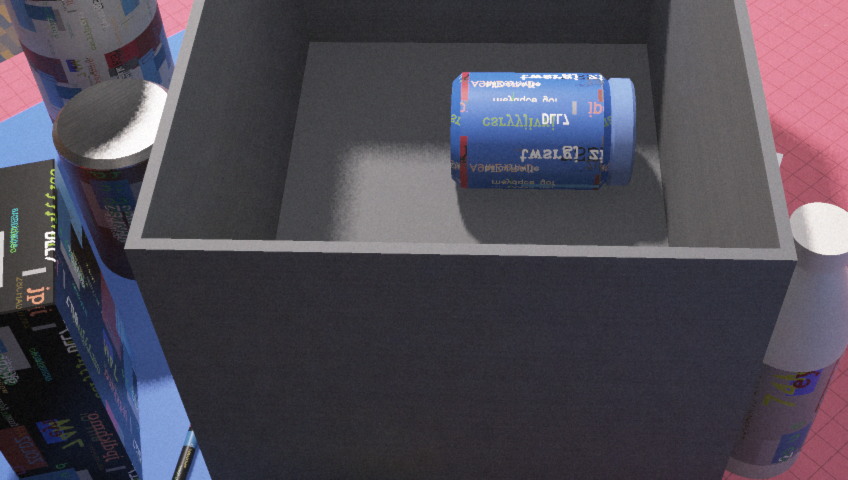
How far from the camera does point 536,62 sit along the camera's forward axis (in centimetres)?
83.1

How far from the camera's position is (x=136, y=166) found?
2.096 ft

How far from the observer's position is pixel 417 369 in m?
0.51

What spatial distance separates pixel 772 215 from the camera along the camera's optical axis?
1.482 ft

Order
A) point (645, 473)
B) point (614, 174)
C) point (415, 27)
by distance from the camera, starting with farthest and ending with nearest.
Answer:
1. point (415, 27)
2. point (614, 174)
3. point (645, 473)

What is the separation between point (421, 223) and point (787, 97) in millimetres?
280

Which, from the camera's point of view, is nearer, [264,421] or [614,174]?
[264,421]

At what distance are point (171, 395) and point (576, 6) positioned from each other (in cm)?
39.2

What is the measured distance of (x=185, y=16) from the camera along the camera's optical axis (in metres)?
0.89

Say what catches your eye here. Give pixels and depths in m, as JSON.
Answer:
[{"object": "jar", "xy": [542, 131], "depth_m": 0.697}]

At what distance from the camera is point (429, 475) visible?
22.90 inches

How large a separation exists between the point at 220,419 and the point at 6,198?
5.69 inches

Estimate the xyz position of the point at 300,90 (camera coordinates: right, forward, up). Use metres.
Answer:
(-0.088, 0.818, 0.107)

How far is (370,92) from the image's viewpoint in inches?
32.17

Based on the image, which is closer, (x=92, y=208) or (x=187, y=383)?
(x=187, y=383)

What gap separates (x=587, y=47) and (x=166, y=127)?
427mm

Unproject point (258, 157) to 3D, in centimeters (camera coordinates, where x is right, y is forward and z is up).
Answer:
(-9.8, 67.6, 4.9)

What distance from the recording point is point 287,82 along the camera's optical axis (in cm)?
76.6
